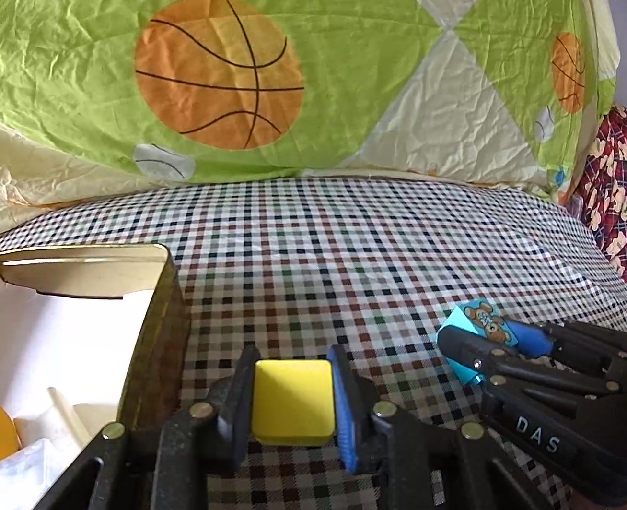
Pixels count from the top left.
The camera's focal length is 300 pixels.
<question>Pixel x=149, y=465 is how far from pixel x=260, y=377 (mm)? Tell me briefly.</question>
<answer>A string stretched from pixel x=260, y=377 to pixel x=149, y=465 would measure 52 millimetres.</answer>
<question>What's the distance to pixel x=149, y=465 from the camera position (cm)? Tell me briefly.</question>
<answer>Relative to the camera, pixel x=149, y=465 sits at a depth of 5.6 centimetres.</answer>
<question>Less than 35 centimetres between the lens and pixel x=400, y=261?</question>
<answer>Yep.</answer>
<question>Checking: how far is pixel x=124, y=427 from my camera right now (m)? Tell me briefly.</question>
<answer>The distance from the camera to pixel x=124, y=427 is 0.061 metres.</answer>
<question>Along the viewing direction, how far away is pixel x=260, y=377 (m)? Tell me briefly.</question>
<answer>The camera is separated from pixel x=260, y=377 by 0.099 metres.</answer>
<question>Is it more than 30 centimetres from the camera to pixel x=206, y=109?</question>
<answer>Nope.</answer>
